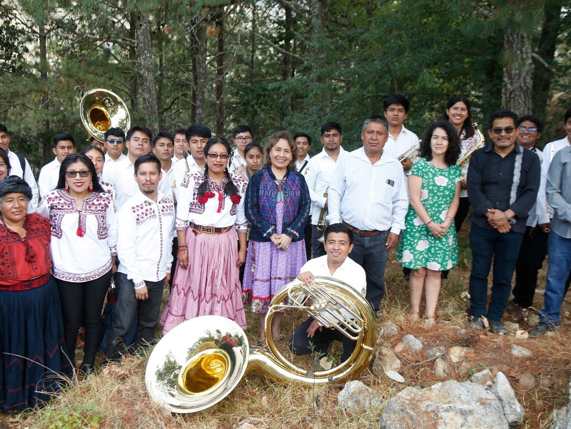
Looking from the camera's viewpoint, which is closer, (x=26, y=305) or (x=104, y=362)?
(x=26, y=305)

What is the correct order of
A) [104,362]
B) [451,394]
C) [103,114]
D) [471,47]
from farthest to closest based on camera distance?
[471,47] > [103,114] > [104,362] > [451,394]

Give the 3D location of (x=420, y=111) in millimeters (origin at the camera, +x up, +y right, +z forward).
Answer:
(1708, 2233, 7471)

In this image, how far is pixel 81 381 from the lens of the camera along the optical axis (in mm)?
3285

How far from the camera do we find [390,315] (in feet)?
13.3

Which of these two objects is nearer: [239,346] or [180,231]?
[239,346]

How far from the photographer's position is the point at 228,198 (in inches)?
149

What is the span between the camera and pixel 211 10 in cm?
999

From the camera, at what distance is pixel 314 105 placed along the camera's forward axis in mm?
8856

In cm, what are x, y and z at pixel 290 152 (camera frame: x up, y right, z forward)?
(53, 4, 385)

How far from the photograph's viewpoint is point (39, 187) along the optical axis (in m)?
4.90

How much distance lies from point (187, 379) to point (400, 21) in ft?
20.9

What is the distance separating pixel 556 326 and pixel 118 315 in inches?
142

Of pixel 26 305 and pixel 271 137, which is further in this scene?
pixel 271 137

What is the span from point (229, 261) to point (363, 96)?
4.88 metres

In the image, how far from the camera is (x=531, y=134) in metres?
4.34

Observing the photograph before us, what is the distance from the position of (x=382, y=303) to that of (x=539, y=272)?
3061 millimetres

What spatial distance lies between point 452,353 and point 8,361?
3145 millimetres

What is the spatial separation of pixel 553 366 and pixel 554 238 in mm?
1124

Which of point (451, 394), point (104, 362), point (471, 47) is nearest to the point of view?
point (451, 394)

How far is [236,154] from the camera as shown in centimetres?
516

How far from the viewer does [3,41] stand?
35.5ft

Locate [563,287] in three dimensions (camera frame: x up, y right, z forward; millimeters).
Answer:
(-611, 2330, 3771)
